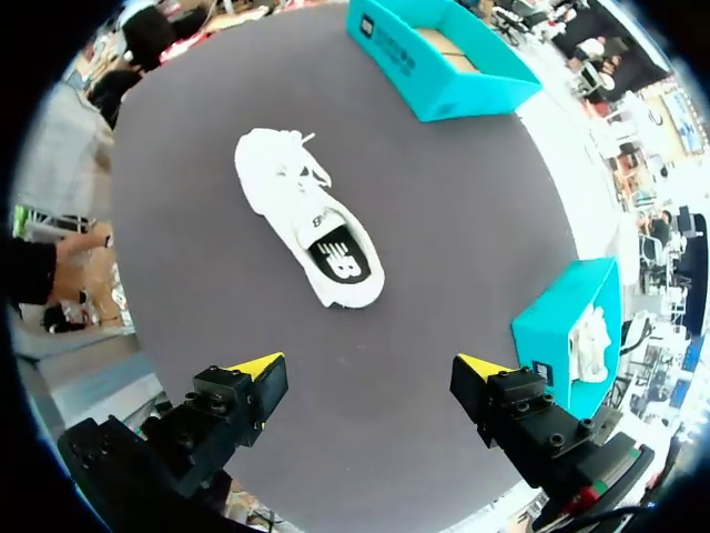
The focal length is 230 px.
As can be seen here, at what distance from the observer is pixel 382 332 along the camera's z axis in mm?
339

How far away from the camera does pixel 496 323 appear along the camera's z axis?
14.96 inches

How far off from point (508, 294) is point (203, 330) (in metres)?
0.529

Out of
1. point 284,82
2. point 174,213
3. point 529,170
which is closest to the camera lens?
point 174,213

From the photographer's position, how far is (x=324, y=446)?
0.316m

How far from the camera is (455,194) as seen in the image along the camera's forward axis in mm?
368

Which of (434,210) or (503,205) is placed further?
(503,205)

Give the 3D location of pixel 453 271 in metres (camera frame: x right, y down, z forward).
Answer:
(0.133, -0.003, 0.363)

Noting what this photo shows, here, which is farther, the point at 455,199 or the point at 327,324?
the point at 455,199

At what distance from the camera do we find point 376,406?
33.5cm

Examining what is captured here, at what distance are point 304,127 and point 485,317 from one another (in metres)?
0.449

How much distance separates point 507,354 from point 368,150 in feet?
1.489

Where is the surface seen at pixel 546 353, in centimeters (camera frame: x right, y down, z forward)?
(30.5, 14.0, 30.5)

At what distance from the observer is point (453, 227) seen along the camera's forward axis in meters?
0.365

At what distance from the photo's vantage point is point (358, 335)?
0.332 metres

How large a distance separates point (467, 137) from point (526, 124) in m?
0.255

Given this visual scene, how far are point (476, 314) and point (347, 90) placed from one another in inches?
18.47

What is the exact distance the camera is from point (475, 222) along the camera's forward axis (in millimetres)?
374

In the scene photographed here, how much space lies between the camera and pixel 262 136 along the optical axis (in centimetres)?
24.7

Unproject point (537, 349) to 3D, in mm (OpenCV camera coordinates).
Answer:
(300, 137, 327)

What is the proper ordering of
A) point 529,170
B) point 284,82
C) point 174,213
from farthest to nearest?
point 529,170, point 284,82, point 174,213

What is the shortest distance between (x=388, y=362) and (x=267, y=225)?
0.272 meters

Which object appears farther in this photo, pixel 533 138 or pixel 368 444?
pixel 533 138
